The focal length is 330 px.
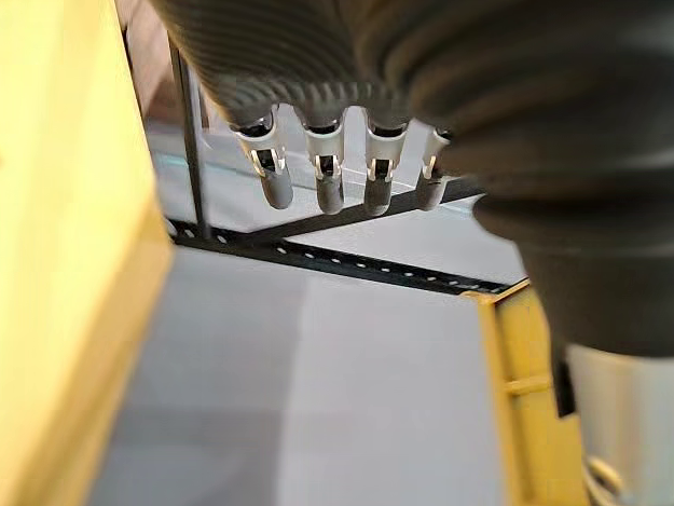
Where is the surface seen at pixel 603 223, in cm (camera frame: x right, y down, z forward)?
(3.9, -0.4, 4.7)

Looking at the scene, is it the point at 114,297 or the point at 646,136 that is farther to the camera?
the point at 114,297

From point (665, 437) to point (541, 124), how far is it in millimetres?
55

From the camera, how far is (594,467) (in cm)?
6.0

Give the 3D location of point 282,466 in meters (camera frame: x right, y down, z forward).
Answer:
(-0.114, 0.452, 0.684)

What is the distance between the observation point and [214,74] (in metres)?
0.082

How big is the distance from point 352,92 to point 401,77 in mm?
23

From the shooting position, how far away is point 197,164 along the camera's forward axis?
0.478 meters

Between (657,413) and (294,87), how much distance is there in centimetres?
9.7

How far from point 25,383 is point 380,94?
0.274 metres

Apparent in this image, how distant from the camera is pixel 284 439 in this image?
27.91 inches

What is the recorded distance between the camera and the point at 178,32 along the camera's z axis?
0.074m

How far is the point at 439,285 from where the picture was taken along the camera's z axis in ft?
2.213

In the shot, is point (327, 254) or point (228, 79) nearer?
point (228, 79)

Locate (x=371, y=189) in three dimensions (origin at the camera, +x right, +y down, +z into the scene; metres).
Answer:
(0.018, -0.033, 0.169)

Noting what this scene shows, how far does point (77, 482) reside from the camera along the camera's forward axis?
0.989 ft

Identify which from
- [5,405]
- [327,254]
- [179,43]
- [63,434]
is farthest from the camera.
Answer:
[327,254]

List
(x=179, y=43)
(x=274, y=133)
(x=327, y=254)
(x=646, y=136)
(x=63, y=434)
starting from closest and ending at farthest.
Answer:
(x=646, y=136) < (x=179, y=43) < (x=274, y=133) < (x=63, y=434) < (x=327, y=254)

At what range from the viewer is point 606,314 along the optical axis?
5.0 centimetres

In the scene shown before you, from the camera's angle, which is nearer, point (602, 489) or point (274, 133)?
point (602, 489)

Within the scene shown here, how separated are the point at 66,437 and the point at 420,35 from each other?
0.374 m

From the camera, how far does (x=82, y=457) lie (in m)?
0.310
